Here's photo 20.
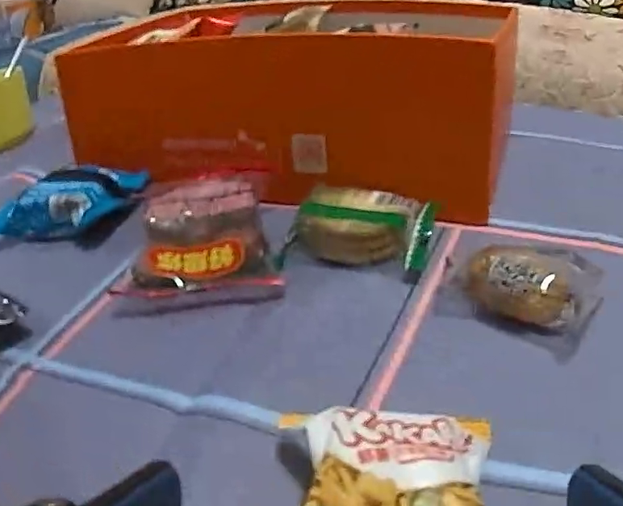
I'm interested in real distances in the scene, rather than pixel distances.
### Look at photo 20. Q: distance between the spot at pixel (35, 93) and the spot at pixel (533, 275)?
About 1.172 m.

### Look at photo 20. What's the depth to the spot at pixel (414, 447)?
About 0.157 m.

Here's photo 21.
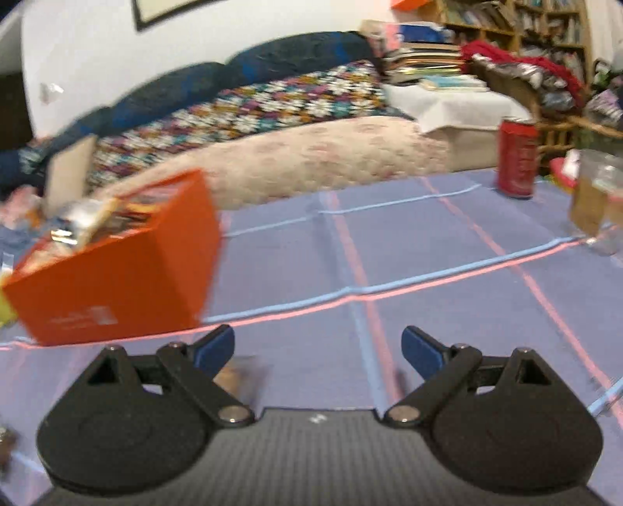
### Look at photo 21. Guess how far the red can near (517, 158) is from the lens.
About 0.311 m.

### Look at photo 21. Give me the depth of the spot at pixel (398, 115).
About 1.011 m.

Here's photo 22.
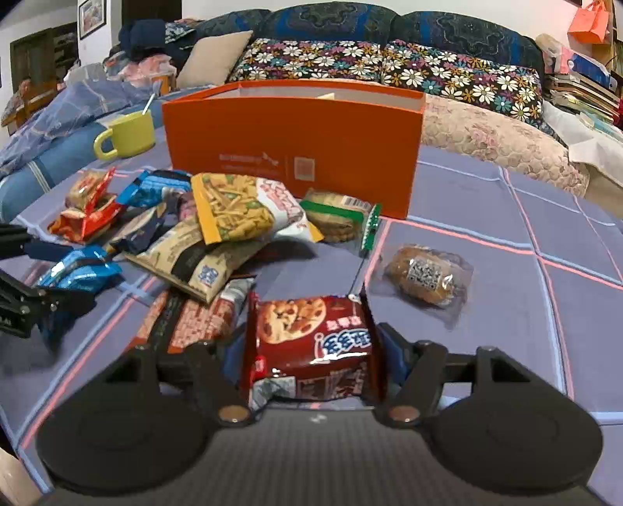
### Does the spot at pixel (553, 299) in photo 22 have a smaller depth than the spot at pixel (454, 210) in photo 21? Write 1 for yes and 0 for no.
1

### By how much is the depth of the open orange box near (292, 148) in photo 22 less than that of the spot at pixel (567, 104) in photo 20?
0.540 m.

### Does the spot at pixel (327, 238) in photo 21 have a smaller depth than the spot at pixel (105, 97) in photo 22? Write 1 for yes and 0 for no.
1

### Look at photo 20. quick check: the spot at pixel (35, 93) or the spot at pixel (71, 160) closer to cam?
The spot at pixel (71, 160).

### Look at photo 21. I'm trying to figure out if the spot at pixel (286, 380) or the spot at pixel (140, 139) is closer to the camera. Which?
The spot at pixel (286, 380).

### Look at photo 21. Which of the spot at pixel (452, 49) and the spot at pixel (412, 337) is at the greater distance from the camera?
The spot at pixel (452, 49).

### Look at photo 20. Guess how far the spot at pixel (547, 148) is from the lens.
About 0.422 m.

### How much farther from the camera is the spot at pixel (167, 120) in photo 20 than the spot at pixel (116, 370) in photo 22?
0.294 m.

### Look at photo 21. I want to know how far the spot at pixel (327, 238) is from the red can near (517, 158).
About 0.284 m.

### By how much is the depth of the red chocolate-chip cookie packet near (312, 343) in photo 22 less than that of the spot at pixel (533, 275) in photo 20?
0.110 m.

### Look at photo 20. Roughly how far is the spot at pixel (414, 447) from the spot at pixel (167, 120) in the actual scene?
About 0.271 m.

